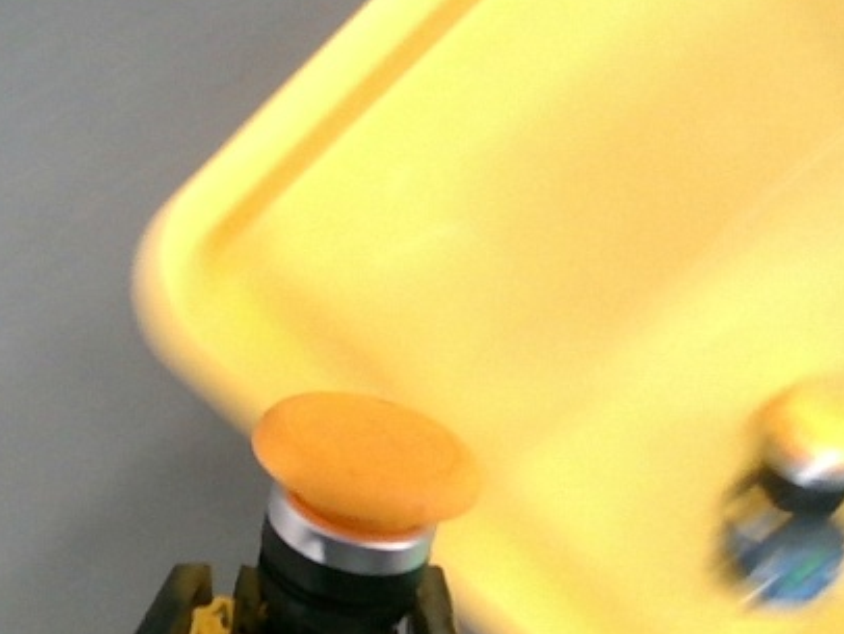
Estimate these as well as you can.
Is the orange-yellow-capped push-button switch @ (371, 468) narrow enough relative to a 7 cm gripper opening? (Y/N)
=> Y.
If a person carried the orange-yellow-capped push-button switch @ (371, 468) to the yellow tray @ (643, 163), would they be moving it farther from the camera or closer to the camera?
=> Farther.
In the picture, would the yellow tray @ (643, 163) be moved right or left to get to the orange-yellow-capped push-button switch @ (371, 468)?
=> Left.
